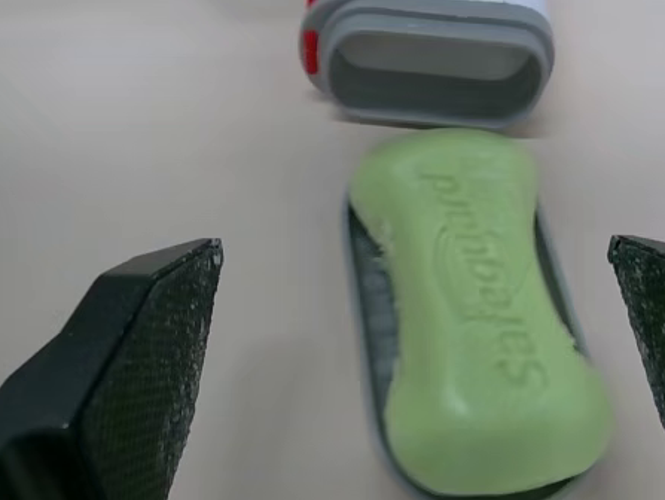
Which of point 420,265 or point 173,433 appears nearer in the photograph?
point 173,433

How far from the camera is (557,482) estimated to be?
0.420 ft

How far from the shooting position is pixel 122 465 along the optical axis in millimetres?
66

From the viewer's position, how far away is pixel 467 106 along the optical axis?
0.583 feet

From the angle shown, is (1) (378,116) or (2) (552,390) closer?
(2) (552,390)

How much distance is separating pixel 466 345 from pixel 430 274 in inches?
0.75

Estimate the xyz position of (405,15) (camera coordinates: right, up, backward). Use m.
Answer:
(0.020, 0.064, -0.155)

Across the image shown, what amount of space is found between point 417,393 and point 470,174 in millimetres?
59

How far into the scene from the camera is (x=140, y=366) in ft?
0.226

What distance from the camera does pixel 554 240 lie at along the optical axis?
17.1 centimetres

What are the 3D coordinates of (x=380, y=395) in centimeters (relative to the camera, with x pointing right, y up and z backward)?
(1.1, -3.4, -14.0)

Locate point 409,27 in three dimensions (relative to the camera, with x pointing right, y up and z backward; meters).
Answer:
(0.021, 0.061, -0.154)

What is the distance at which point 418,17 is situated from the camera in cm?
15.4

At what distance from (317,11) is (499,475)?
127 mm

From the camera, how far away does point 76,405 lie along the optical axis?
5.8 cm

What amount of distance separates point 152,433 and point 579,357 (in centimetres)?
9.4

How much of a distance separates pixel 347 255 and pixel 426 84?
0.200ft

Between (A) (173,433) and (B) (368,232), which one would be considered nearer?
(A) (173,433)

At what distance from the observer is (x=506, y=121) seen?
0.176 meters

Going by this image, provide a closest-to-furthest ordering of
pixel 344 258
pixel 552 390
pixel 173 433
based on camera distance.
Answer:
pixel 173 433
pixel 552 390
pixel 344 258

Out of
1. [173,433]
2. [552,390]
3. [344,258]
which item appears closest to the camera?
[173,433]

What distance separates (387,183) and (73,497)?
10.6 cm

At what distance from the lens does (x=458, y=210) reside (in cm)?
14.2
